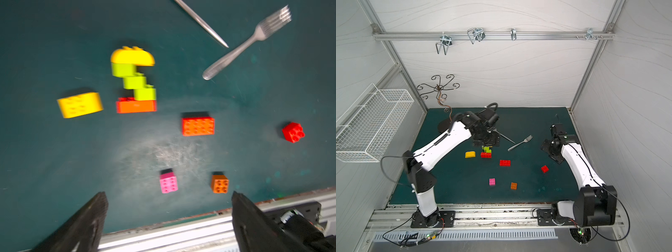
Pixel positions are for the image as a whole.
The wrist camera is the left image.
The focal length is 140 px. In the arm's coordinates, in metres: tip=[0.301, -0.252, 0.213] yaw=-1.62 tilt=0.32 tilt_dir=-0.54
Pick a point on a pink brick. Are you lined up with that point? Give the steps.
Pink brick: pixel (168, 182)
Spot straight below the gripper: (155, 127)
Error right in the picture ≈ 0.023 m
Error up in the picture ≈ -0.108 m
Picture right, in the arm's axes = (cos(yaw), sin(yaw)) = (cos(-1.62), sin(-1.62)) = (-0.049, -0.999)
Picture up, in the arm's axes = (-sin(yaw), cos(yaw)) = (0.999, -0.049)
Move = error right * picture right + error up * picture up = 0.023 * (-0.049, -0.999) + (-0.108) * (0.999, -0.049) = (-0.109, -0.018) m
Goal = tip + move = (0.301, -0.252) + (-0.109, -0.018) = (0.192, -0.270) m
Length of the move = sqrt((-0.109)^2 + (-0.018)^2) = 0.110 m
Lined up (within 0.02 m)? 0.110 >= 0.02, so no
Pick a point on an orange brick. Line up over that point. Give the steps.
Orange brick: pixel (220, 183)
Spot straight below the gripper: (155, 127)
Error right in the picture ≈ 0.142 m
Error up in the picture ≈ -0.125 m
Picture right, in the arm's axes = (cos(yaw), sin(yaw)) = (cos(-1.62), sin(-1.62)) = (-0.049, -0.999)
Picture up, in the arm's axes = (-sin(yaw), cos(yaw)) = (0.999, -0.049)
Move = error right * picture right + error up * picture up = 0.142 * (-0.049, -0.999) + (-0.125) * (0.999, -0.049) = (-0.132, -0.136) m
Goal = tip + move = (0.301, -0.252) + (-0.132, -0.136) = (0.169, -0.388) m
Length of the move = sqrt((-0.132)^2 + (-0.136)^2) = 0.190 m
Lined up before moving (within 0.02 m)? 0.190 >= 0.02, so no
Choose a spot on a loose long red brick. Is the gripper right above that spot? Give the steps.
Loose long red brick: pixel (197, 126)
Spot straight below the gripper: (155, 127)
Error right in the picture ≈ 0.086 m
Error up in the picture ≈ 0.004 m
Picture right, in the arm's axes = (cos(yaw), sin(yaw)) = (cos(-1.62), sin(-1.62)) = (-0.049, -0.999)
Picture up, in the arm's axes = (-sin(yaw), cos(yaw)) = (0.999, -0.049)
Move = error right * picture right + error up * picture up = 0.086 * (-0.049, -0.999) + 0.004 * (0.999, -0.049) = (0.000, -0.086) m
Goal = tip + move = (0.301, -0.252) + (0.000, -0.086) = (0.301, -0.338) m
Length of the move = sqrt(0.000^2 + (-0.086)^2) = 0.086 m
Lined up (within 0.02 m)? 0.086 >= 0.02, so no
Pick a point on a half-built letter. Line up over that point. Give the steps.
Half-built letter: pixel (133, 80)
Spot straight below the gripper: (155, 127)
Error right in the picture ≈ -0.037 m
Error up in the picture ≈ 0.087 m
Picture right, in the arm's axes = (cos(yaw), sin(yaw)) = (cos(-1.62), sin(-1.62)) = (-0.049, -0.999)
Picture up, in the arm's axes = (-sin(yaw), cos(yaw)) = (0.999, -0.049)
Move = error right * picture right + error up * picture up = -0.037 * (-0.049, -0.999) + 0.087 * (0.999, -0.049) = (0.089, 0.033) m
Goal = tip + move = (0.301, -0.252) + (0.089, 0.033) = (0.390, -0.219) m
Length of the move = sqrt(0.089^2 + 0.033^2) = 0.095 m
Lined up before moving (within 0.02 m)? 0.095 >= 0.02, so no
